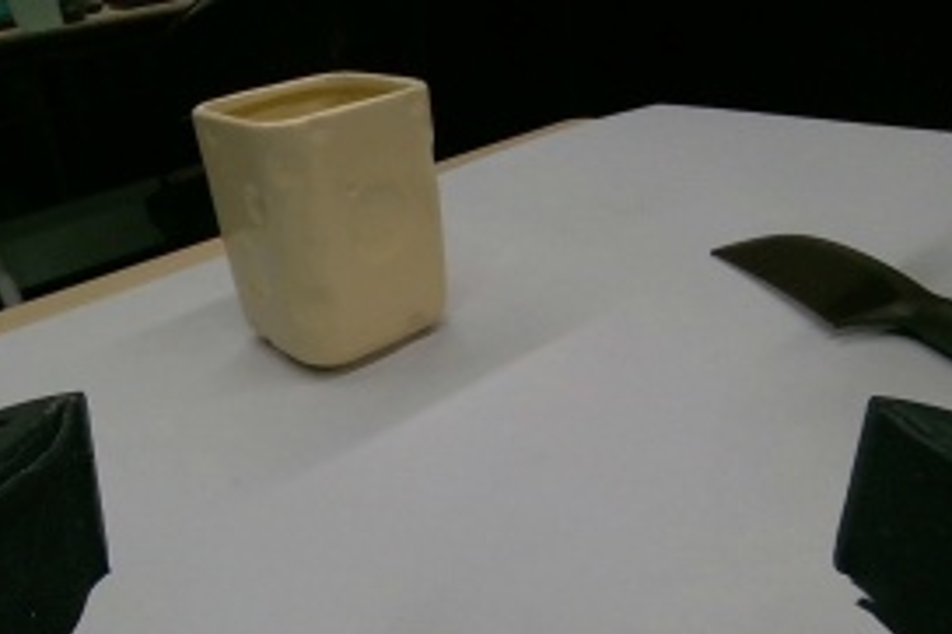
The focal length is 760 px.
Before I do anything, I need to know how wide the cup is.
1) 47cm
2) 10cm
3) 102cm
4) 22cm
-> 2) 10cm
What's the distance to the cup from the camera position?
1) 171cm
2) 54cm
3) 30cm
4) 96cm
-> 3) 30cm
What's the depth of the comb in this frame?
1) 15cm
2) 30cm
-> 2) 30cm
